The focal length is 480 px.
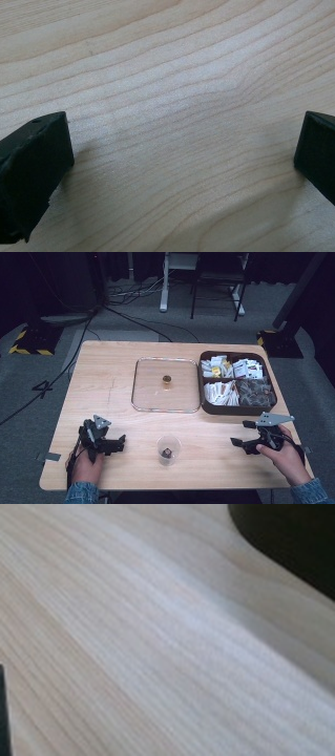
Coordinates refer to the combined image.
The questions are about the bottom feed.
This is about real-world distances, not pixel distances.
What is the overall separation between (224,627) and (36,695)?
7.1 cm

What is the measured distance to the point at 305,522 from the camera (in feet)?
0.545

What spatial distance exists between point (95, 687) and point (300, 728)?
0.069m

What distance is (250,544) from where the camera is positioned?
19.7cm

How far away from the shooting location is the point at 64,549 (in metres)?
0.203

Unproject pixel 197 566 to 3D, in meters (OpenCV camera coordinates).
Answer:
(0.012, -0.025, 0.192)

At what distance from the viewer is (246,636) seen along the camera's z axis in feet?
0.562

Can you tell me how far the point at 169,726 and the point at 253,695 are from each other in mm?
29

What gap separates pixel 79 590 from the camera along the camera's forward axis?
18.9 cm

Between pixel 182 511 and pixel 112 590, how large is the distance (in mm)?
52

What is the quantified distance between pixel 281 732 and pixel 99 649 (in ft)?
0.227

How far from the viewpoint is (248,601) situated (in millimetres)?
181

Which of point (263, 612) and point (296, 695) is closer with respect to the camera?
point (296, 695)

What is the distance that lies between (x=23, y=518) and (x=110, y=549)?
0.156 feet

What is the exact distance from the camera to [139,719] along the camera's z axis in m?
0.155

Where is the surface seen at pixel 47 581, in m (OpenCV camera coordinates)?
(-0.049, -0.019, 0.192)

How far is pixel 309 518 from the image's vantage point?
163 mm

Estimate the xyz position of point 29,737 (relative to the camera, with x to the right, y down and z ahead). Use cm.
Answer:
(-4.5, 3.5, 15.3)

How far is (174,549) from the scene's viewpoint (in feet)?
0.653

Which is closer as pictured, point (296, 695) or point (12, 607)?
point (296, 695)
